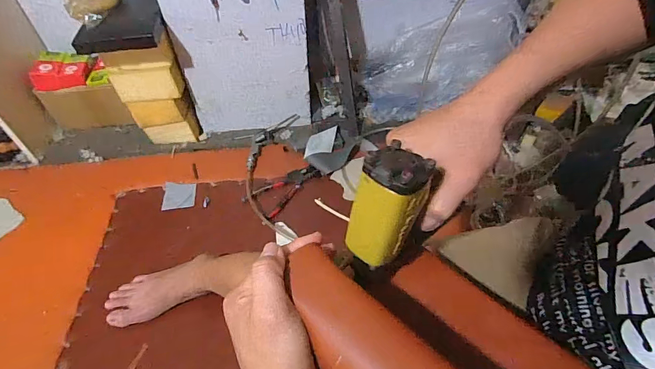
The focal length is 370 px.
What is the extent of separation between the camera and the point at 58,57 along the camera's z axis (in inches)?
40.65

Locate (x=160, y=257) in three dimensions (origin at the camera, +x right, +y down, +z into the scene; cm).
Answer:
(-36.2, 15.7, 81.2)

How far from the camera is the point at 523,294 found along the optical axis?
0.41 meters

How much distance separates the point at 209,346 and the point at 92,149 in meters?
0.67

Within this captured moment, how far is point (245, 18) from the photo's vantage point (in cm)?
86.2

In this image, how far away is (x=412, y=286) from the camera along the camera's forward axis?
1.206 ft

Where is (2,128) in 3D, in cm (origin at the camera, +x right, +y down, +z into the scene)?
(-83.3, -14.2, 96.1)

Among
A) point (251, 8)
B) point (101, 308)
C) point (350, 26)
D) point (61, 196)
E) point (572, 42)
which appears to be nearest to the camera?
point (572, 42)

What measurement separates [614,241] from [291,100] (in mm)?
867

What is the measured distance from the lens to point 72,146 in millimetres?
1056

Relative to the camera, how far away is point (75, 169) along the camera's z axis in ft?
3.27

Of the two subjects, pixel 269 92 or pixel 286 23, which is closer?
pixel 286 23

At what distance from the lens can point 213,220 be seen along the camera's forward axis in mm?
893

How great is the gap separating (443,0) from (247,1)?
0.56 metres

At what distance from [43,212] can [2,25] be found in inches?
18.49

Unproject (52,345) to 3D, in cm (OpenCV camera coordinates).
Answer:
(-54.5, 31.9, 74.4)

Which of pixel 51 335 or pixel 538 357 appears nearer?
pixel 538 357

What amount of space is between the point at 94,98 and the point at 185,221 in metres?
0.46

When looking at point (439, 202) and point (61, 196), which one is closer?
point (439, 202)

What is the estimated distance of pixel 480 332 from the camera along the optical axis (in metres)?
0.33

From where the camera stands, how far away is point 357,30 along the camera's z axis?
108.9cm

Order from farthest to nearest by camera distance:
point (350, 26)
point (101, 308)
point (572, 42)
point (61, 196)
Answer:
point (350, 26)
point (61, 196)
point (101, 308)
point (572, 42)

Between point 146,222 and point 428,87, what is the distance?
2.694 feet
